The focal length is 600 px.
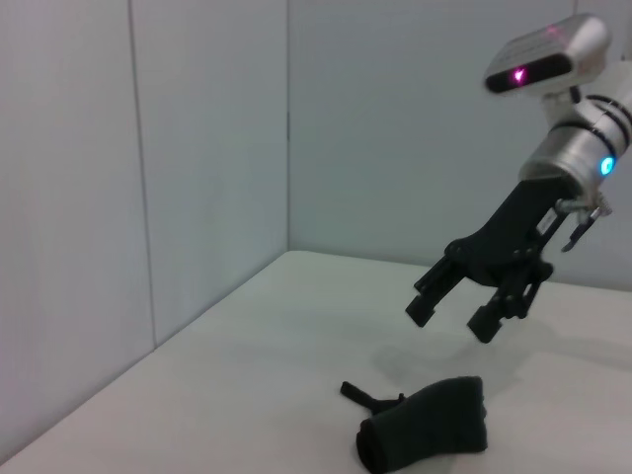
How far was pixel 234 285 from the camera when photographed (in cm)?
83.5

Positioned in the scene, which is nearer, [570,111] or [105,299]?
[570,111]

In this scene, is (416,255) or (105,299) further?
(416,255)

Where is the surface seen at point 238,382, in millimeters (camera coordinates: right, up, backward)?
(-71, -143, -602)

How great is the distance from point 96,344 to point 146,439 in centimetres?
11.1

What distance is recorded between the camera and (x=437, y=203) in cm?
91.5

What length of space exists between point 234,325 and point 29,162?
33.1cm

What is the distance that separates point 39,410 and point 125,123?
0.870 feet

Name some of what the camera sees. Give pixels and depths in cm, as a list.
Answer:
- rag [427,434]: 49.2 cm

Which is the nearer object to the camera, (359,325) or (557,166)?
(557,166)

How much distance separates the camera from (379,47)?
874 mm

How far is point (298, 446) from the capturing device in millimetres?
507

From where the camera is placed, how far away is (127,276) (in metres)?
0.601

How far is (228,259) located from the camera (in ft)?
2.648

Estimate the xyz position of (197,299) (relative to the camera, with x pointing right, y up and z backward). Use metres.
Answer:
(-0.139, -0.074, -0.741)

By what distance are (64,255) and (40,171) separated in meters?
0.077

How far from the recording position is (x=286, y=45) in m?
0.914

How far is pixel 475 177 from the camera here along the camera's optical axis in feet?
2.901
